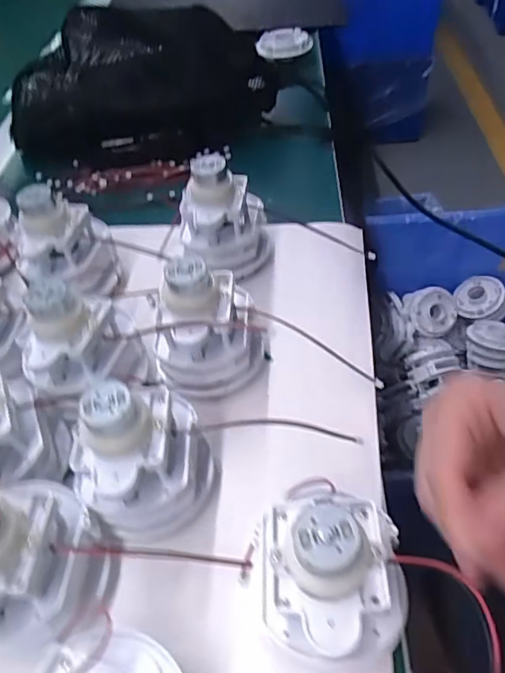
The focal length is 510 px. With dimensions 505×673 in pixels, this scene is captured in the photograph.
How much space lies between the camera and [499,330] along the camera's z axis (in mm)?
690

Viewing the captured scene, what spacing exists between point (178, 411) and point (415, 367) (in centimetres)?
47.5

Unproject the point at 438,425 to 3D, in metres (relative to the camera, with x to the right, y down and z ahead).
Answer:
(0.076, 0.036, 0.206)

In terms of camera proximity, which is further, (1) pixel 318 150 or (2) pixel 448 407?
(1) pixel 318 150

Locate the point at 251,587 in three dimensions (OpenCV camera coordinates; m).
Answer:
(0.000, 0.123, 0.249)

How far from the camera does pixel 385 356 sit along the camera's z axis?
72.1 centimetres

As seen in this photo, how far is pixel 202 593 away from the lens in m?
0.25

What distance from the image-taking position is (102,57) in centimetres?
53.0

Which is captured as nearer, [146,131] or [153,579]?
[153,579]

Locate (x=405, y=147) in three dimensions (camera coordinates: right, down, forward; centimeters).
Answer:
(59.5, -73.6, 199.6)

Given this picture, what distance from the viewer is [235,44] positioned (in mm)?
506

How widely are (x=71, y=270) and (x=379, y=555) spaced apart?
280 millimetres

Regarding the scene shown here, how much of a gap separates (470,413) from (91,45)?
0.52 meters

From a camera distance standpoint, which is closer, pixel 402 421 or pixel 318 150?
pixel 318 150

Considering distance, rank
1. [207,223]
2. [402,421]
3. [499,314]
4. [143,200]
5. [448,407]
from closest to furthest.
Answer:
[448,407] → [207,223] → [143,200] → [402,421] → [499,314]

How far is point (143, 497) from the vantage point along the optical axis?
24.9cm

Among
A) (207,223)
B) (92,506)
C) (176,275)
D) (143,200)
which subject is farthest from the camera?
(143,200)

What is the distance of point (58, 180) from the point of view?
51.3 cm

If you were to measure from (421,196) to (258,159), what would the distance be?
78.1 centimetres

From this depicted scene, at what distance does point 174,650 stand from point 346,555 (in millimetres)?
117

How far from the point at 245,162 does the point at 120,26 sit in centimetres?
17.1

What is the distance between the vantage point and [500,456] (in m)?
0.19

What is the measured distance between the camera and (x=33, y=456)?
26.8 cm
